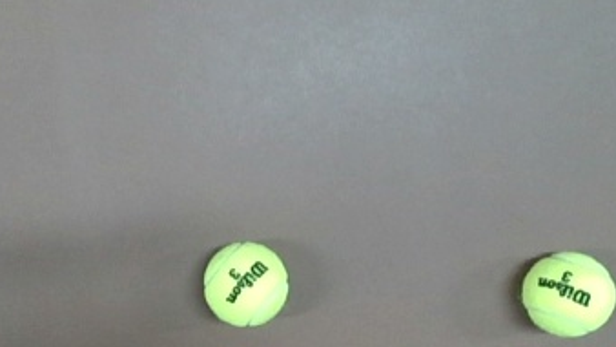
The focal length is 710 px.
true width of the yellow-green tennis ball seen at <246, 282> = 64 mm
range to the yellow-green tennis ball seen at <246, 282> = 545 mm
